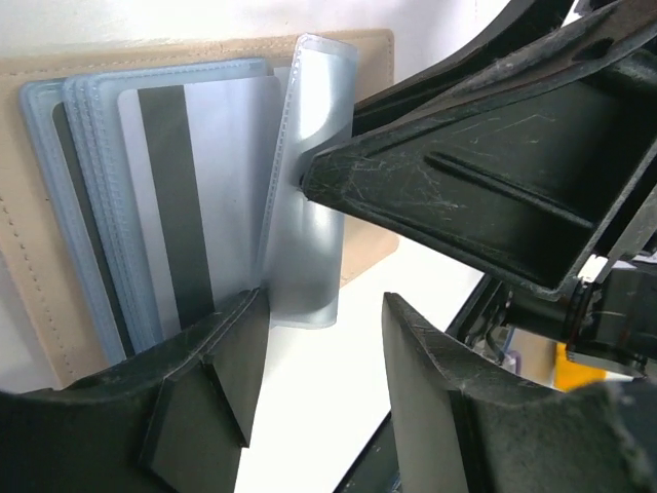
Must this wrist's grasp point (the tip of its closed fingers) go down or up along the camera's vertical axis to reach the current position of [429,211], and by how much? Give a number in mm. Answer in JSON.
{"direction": "up", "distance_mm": 29}

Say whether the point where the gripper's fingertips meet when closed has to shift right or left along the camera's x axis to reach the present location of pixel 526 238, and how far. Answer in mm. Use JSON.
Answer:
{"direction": "right", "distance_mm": 61}

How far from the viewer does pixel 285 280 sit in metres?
0.15

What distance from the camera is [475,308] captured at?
0.38 meters

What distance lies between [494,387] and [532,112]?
82mm

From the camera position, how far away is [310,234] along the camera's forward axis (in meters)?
0.14

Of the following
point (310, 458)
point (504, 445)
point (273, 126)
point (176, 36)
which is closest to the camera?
point (504, 445)

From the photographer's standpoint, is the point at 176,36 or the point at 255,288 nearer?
the point at 176,36

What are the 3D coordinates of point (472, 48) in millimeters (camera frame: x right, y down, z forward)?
(54, -73, 165)

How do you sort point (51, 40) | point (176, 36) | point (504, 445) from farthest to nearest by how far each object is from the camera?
point (176, 36)
point (51, 40)
point (504, 445)

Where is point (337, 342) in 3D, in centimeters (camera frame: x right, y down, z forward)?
(0.4, 4.9, 22.5)

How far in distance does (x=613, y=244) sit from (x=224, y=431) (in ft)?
0.39

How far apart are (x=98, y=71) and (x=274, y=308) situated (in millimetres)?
87

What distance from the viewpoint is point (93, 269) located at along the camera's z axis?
4.56 inches

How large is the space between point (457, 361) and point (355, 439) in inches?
8.01

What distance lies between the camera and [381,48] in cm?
19.5

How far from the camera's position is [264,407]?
0.19m

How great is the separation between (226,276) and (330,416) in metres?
0.13

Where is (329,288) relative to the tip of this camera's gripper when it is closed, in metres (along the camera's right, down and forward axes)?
(0.002, -0.004, 0.005)

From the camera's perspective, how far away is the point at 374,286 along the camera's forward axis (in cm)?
24.1

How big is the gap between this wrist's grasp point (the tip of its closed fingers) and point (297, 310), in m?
0.01

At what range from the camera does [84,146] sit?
0.351ft

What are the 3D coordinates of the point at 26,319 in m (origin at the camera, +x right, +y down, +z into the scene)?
(-0.075, 0.018, 0.111)

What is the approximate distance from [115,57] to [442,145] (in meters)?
0.09

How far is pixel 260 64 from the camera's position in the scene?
0.14m

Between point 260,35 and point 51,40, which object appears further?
point 260,35

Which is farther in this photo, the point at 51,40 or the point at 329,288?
the point at 329,288
